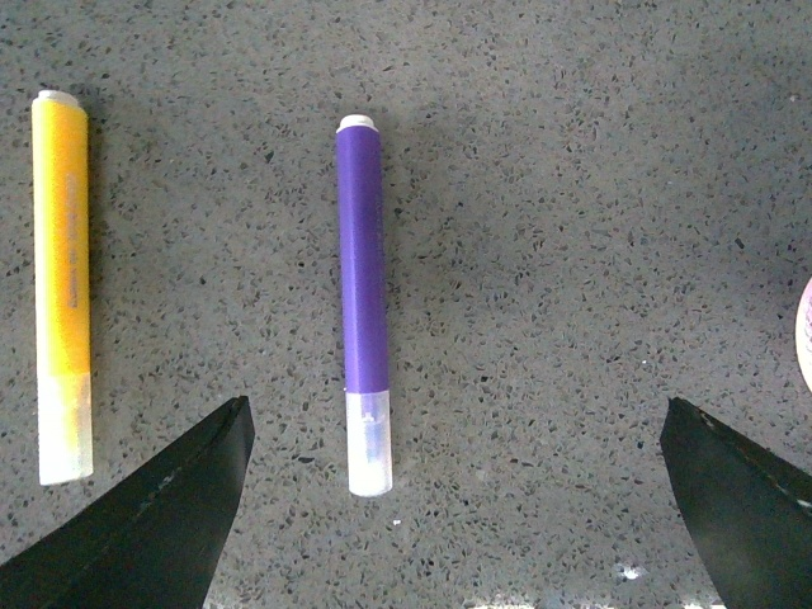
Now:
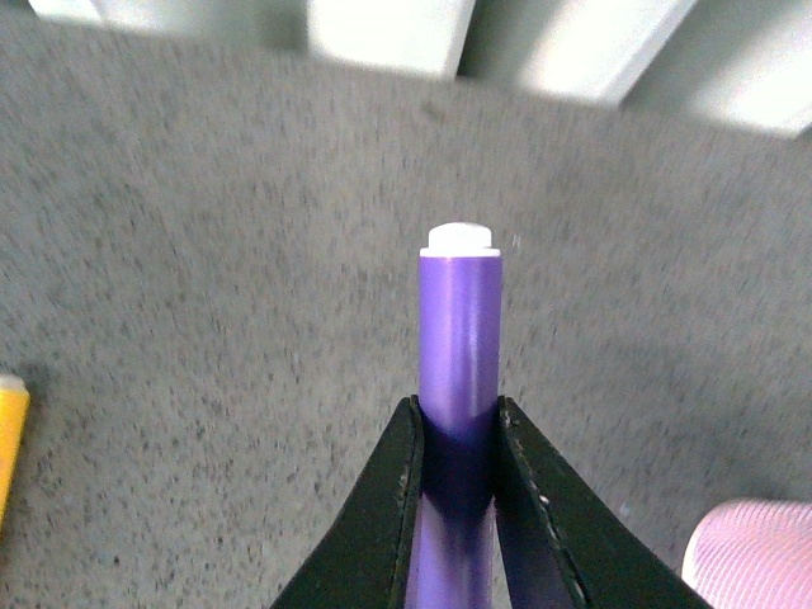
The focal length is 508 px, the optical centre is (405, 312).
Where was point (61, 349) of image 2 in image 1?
[110, 70]
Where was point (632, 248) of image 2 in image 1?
out of view
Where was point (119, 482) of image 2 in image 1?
[194, 207]
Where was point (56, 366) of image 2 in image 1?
[108, 88]
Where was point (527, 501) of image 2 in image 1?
on the gripper
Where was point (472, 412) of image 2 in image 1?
moved
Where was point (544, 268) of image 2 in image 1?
out of view
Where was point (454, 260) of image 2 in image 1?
moved
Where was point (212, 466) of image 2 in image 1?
[285, 191]
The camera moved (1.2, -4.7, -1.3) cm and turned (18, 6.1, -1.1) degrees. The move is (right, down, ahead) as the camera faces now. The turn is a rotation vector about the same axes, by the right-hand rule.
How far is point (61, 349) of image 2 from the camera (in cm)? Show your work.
In image 1: (110, 70)
Lens distortion: small
Without the rotation = (110, 70) rotated by (-18, -6.1, 1.1) degrees = (69, 230)
Shift in y = 230 − 349 = -119 px
Pixels from centre = 230 − 312 = -82 px
Depth = (focal length × move down − pixels from centre × move ahead) ÷ shift = (508 × (-4.7) − (-82) × (-1.3)) ÷ (-119) = (-2387.6 − 106.6) ÷ (-119) = -2494.2 ÷ (-119) = 21.0 cm
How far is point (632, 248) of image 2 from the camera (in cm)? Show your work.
In image 1: out of view, so can't triangulate
Depth by eye ≈ 27.3 cm
